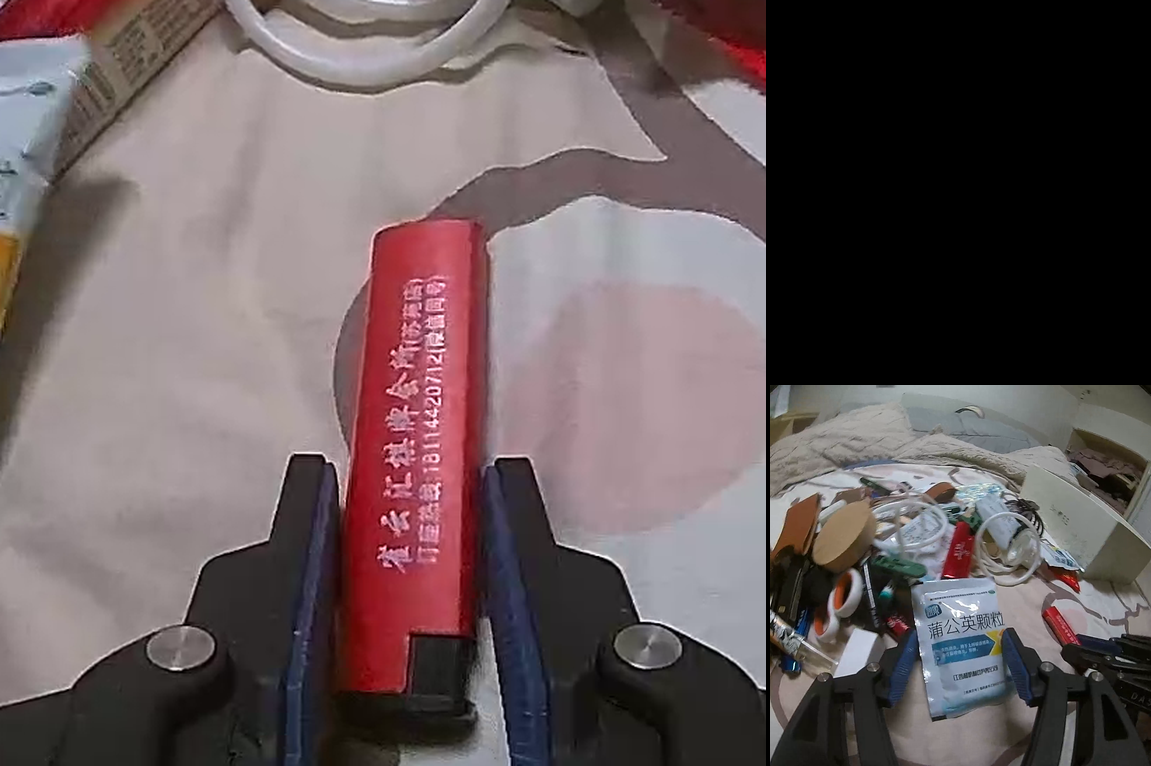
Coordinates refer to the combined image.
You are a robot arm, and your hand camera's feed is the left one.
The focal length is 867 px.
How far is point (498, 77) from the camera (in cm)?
17.2
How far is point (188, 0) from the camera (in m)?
0.200
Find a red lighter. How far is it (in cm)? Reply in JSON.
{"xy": [420, 423], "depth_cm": 12.0}
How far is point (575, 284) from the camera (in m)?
0.140
